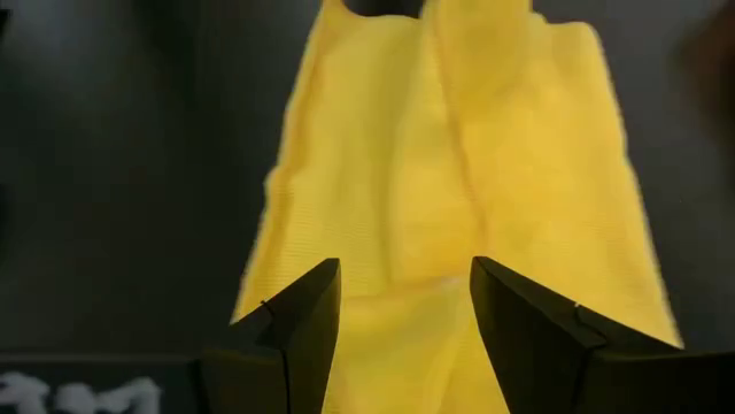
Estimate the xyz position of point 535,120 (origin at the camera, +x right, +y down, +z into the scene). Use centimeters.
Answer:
(9.7, -5.2, 21.7)

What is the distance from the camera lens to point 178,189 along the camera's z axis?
19.2 cm

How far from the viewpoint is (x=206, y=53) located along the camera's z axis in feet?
0.78

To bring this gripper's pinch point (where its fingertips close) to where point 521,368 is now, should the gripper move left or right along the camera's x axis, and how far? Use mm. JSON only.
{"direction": "right", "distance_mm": 21}

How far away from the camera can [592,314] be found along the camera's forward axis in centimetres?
7.1

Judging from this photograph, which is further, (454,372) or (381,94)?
(381,94)

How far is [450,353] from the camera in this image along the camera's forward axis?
0.513ft

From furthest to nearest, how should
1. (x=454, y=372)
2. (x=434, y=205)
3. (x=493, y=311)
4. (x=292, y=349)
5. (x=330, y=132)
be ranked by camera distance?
(x=330, y=132) > (x=434, y=205) > (x=454, y=372) > (x=493, y=311) > (x=292, y=349)

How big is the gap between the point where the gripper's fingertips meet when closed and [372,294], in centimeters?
6.3

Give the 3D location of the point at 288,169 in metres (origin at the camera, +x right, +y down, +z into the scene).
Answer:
(-0.042, -0.021, 0.196)

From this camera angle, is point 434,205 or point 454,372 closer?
point 454,372

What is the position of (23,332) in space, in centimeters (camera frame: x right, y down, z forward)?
(-14.5, 5.2, 15.6)

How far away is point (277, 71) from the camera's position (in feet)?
0.77

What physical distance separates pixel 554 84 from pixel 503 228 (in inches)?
4.16

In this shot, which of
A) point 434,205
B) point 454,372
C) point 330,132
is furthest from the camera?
point 330,132

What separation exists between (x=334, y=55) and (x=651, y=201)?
0.21 meters

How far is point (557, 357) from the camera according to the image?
6.5cm

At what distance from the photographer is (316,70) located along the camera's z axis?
23.4 centimetres

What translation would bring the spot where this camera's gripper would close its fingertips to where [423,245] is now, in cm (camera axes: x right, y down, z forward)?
(1.4, -0.2, 6.6)

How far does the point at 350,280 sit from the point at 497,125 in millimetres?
122

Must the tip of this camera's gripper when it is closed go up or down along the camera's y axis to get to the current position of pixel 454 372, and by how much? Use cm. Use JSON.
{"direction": "down", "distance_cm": 4.9}

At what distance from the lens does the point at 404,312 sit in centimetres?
16.3

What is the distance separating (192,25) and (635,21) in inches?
12.83

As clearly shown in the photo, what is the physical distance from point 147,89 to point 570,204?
0.817ft

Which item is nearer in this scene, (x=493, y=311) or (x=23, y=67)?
(x=493, y=311)

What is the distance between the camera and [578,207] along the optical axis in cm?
19.5

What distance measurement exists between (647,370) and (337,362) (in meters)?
0.13
